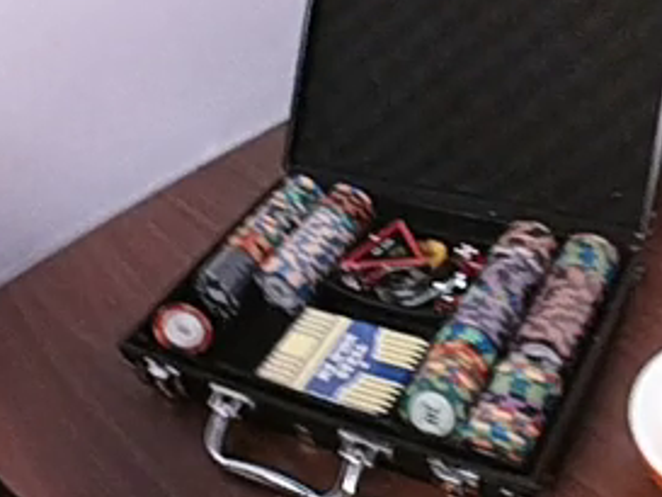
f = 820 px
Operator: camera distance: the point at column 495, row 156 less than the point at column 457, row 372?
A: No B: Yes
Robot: A: No
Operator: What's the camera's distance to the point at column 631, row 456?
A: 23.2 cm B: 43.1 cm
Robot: B: 43.1 cm
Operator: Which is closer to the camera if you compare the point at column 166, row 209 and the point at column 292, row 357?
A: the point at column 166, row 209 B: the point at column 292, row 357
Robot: B: the point at column 292, row 357
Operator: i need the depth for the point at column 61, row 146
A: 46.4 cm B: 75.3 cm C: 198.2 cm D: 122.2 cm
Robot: B: 75.3 cm
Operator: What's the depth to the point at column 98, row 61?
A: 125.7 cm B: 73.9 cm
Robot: B: 73.9 cm
